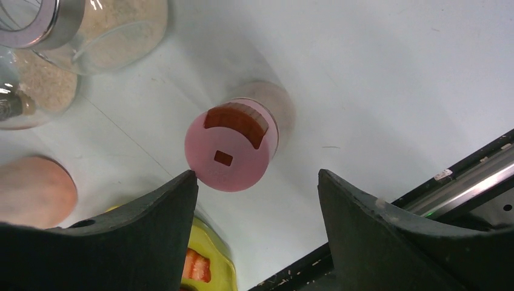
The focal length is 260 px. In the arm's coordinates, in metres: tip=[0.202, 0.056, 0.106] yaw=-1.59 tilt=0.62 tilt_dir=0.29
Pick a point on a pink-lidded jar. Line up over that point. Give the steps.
Pink-lidded jar: pixel (236, 136)
Going straight down, the gripper lands at: (258, 176)
Offset right in the image ≈ -0.008 m
Offset up in the image ≈ 0.026 m
Image right, in the arm's axes = (cos(yaw), sin(yaw)) = (cos(-1.59), sin(-1.59)) = (-0.019, -1.000)
Image up, in the arm's axes = (-sin(yaw), cos(yaw)) = (1.000, -0.019)
Move = offset right * image right + offset up * image up = -0.008 * (-0.019, -1.000) + 0.026 * (1.000, -0.019) = (0.026, 0.008) m
Target = tip + move = (0.202, 0.056) + (0.026, 0.008) = (0.228, 0.064) m
Distance to move = sqrt(0.026^2 + 0.008^2) = 0.027 m
Lined up before the move (within 0.02 m)? 0.027 >= 0.02, so no
